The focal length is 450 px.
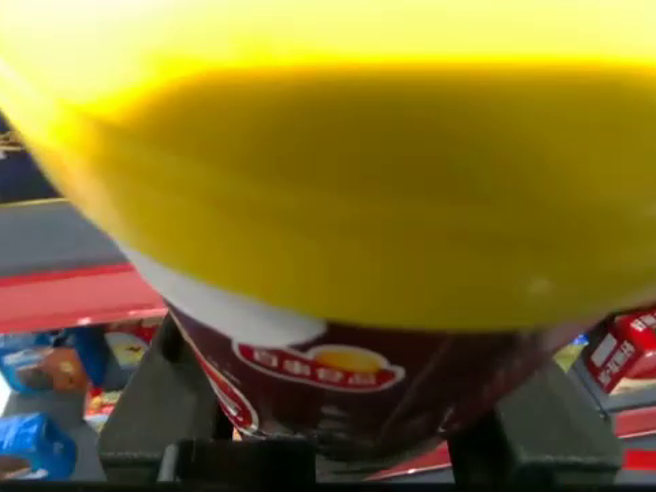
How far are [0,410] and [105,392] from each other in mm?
210

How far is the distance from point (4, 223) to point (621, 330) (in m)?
0.730

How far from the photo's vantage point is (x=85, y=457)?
0.575 metres

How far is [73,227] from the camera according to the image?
0.314 m

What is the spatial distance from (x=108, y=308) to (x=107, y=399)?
13.21 inches

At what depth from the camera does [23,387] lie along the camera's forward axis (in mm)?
627

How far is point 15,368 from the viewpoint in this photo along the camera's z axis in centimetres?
60.2

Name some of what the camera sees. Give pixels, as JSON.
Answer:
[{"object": "chip can", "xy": [335, 192]}]

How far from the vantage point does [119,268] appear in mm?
294

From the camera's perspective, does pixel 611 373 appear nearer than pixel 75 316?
No

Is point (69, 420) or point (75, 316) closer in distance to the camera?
point (75, 316)

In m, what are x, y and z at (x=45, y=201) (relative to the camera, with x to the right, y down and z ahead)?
(-0.217, -0.034, 0.331)

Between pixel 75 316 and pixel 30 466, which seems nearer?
pixel 75 316

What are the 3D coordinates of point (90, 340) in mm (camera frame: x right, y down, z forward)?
(-335, 134, 611)

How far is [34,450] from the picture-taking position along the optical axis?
1.621 ft

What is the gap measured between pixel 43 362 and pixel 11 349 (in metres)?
0.045

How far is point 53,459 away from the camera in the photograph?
0.524 m

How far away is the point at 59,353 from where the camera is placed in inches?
23.11
